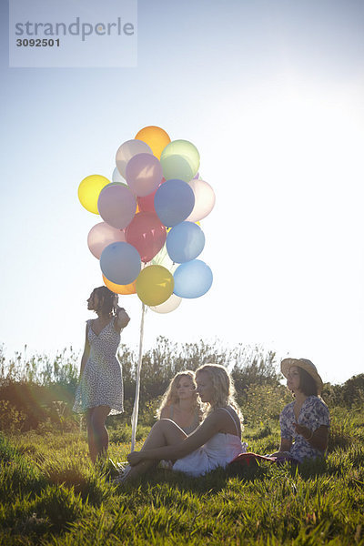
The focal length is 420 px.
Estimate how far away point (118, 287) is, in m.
4.34
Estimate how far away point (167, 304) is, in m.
4.59
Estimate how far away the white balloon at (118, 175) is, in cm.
468.0
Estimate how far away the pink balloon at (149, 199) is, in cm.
427.3
